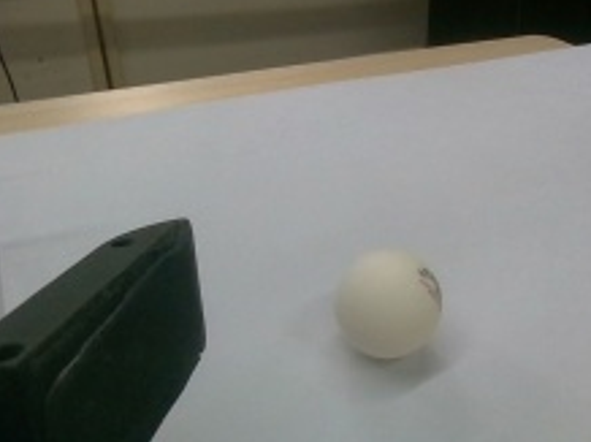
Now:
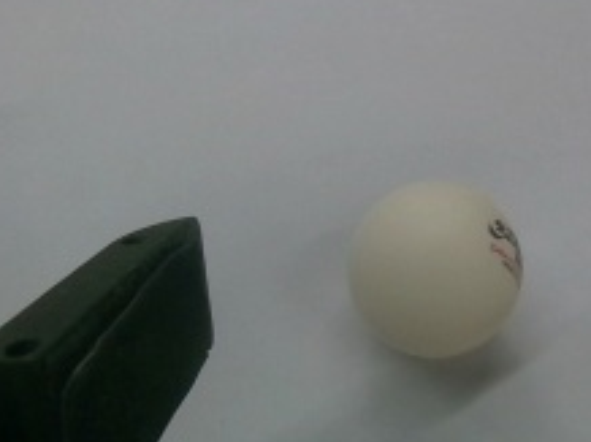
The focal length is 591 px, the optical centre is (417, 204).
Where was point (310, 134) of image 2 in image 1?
[300, 236]
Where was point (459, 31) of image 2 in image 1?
[401, 167]
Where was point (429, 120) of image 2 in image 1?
[382, 225]
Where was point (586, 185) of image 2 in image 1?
[490, 262]
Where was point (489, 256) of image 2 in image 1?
[418, 287]
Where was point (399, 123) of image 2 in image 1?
[361, 228]
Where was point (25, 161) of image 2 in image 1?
hidden
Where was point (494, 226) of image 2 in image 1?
[422, 270]
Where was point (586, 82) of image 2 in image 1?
[491, 197]
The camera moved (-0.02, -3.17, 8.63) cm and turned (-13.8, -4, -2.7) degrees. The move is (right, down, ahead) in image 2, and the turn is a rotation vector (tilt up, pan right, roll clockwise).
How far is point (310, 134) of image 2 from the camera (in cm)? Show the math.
Match in image 1: (300, 236)
Lens distortion: small
Without the rotation = (300, 236) rotated by (13.8, 4, 2.7) degrees = (343, 88)
Parallax in y = 88 − 134 = -46 px
Pixels from centre = 88 − 204 = -116 px
Depth = (focal length × move down − pixels from centre × move ahead) / parallax = (591 × (-3.17) − (-116) × 8.63) / (-46) = (-1873.47 − (-1001.08)) / (-46) = -872.39 / (-46) = 19.0 cm
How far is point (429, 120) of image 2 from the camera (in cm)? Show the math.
Match in image 1: (382, 225)
Lens distortion: small
Without the rotation = (382, 225) rotated by (13.8, 4, 2.7) degrees = (426, 80)
Parallax in y = 80 − 120 = -40 px
Pixels from centre = 80 − 204 = -124 px
Depth = (focal length × move down − pixels from centre × move ahead) / parallax = (591 × (-3.17) − (-124) × 8.63) / (-40) = (-1873.47 − (-1070.12)) / (-40) = -803.35 / (-40) = 20.1 cm
